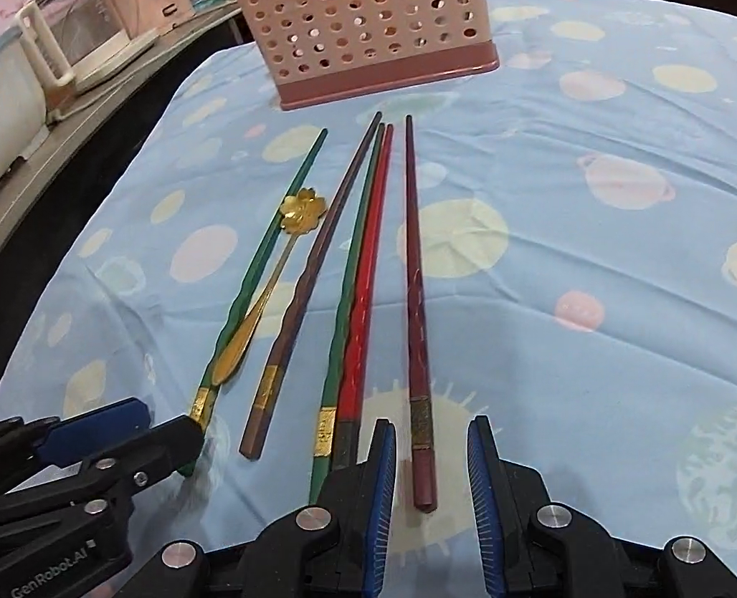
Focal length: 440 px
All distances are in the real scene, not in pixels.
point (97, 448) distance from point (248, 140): 0.260 m
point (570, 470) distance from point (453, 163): 0.171 m
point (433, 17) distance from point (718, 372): 0.287 m
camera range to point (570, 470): 0.124 m
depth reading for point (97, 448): 0.161 m
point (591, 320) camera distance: 0.153 m
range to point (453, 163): 0.234 m
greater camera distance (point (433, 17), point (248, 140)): point (248, 140)
